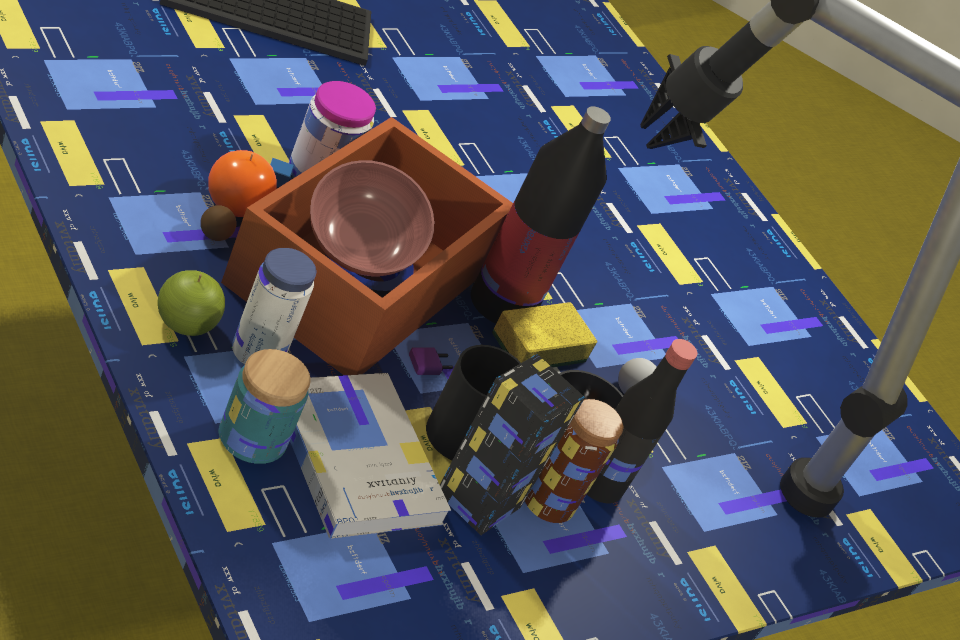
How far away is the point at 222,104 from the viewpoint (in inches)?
83.63

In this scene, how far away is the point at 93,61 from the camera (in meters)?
2.092

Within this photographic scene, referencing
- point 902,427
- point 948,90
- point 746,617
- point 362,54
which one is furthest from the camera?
point 362,54

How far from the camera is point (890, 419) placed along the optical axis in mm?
1853

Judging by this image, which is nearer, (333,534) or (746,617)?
(333,534)

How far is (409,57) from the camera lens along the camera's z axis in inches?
93.03

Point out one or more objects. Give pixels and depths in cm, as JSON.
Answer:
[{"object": "bottle", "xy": [643, 422], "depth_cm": 175.9}, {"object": "charger", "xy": [427, 361], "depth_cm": 189.0}]

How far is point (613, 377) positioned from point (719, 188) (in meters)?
0.518

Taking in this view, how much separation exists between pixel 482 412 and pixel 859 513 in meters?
0.587

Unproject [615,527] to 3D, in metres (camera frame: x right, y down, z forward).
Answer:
(0.155, 0.237, 1.827)

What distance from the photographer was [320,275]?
5.885ft

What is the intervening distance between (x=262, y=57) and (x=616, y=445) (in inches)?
33.13

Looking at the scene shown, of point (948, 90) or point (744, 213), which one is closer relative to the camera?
point (948, 90)

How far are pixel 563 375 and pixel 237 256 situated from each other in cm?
41.2

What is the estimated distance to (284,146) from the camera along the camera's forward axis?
210.8cm

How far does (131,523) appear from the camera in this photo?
2475mm

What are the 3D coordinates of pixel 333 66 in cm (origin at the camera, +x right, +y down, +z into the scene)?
(-20.9, -36.1, 227.7)

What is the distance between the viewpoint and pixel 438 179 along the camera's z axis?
201.8 cm
